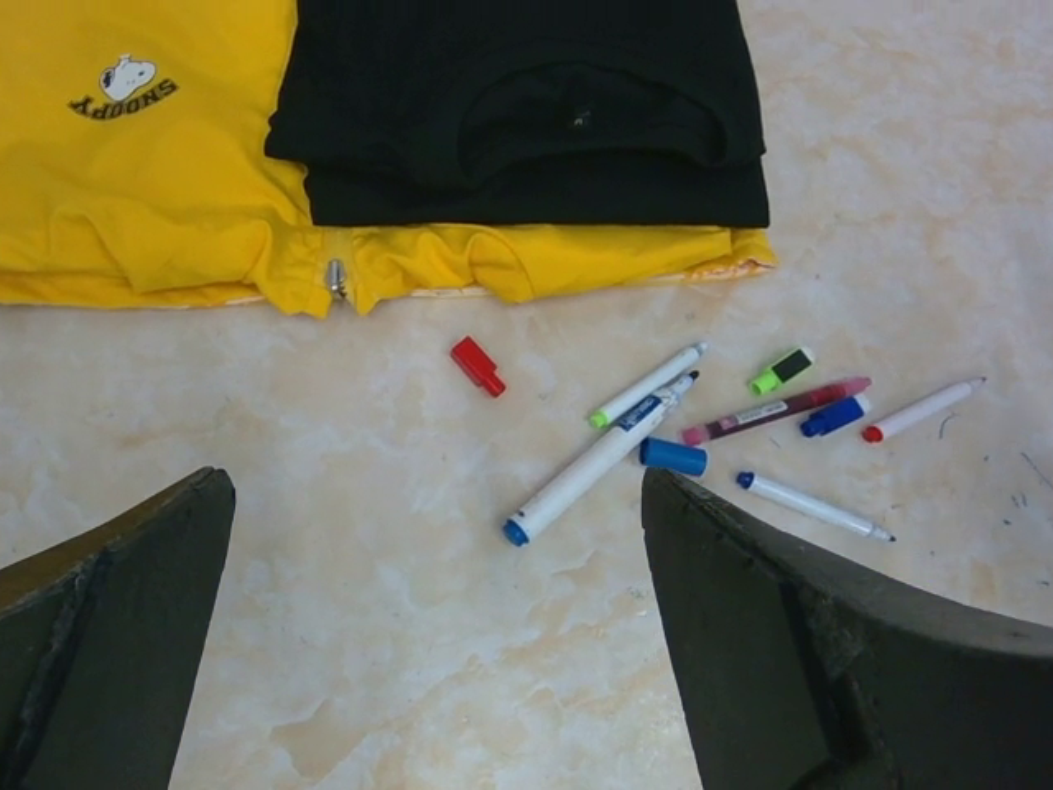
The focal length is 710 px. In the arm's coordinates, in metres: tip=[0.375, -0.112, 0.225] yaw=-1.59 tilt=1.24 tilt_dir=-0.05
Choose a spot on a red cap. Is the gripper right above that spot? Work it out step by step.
Red cap: at (477, 366)
Spot straight below the gripper: (404, 591)
Error right in the image ≈ 0.036 m
Error up in the image ≈ 0.112 m
Image right, in the arm's axes = (cos(yaw), sin(yaw)) = (cos(-1.59), sin(-1.59)) = (-0.019, -1.000)
Image up, in the arm's axes = (-sin(yaw), cos(yaw)) = (1.000, -0.019)
Move = error right × image right + error up × image up = 0.036 × (-0.019, -1.000) + 0.112 × (1.000, -0.019) = (0.111, -0.038) m
Target = tip + move = (0.375, -0.112) + (0.111, -0.038) = (0.486, -0.150) m
Length of the move = √(0.111² + (-0.038)²) = 0.117 m
Lined up (within 0.02 m)? 0.117 ≥ 0.02, so no
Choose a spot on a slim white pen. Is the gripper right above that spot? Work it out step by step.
Slim white pen: at (532, 519)
Spot straight below the gripper: (404, 591)
Error right in the image ≈ 0.061 m
Error up in the image ≈ 0.033 m
Image right, in the arm's axes = (cos(yaw), sin(yaw)) = (cos(-1.59), sin(-1.59)) = (-0.019, -1.000)
Image up, in the arm's axes = (-sin(yaw), cos(yaw)) = (1.000, -0.019)
Move = error right × image right + error up × image up = 0.061 × (-0.019, -1.000) + 0.033 × (1.000, -0.019) = (0.032, -0.062) m
Target = tip + move = (0.375, -0.112) + (0.032, -0.062) = (0.407, -0.174) m
Length of the move = √(0.032² + (-0.062)²) = 0.070 m
Lined up (within 0.02 m)? 0.070 ≥ 0.02, so no
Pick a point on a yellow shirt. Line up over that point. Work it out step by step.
Yellow shirt: at (66, 181)
Spot straight below the gripper: (404, 591)
Error right in the image ≈ -0.176 m
Error up in the image ≈ 0.195 m
Image right, in the arm's axes = (cos(yaw), sin(yaw)) = (cos(-1.59), sin(-1.59)) = (-0.019, -1.000)
Image up, in the arm's axes = (-sin(yaw), cos(yaw)) = (1.000, -0.019)
Move = error right × image right + error up × image up = -0.176 × (-0.019, -1.000) + 0.195 × (1.000, -0.019) = (0.198, 0.172) m
Target = tip + move = (0.375, -0.112) + (0.198, 0.172) = (0.573, 0.060) m
Length of the move = √(0.198² + 0.172²) = 0.262 m
Lined up to begin with (within 0.02 m)? 0.262 ≥ 0.02, so no
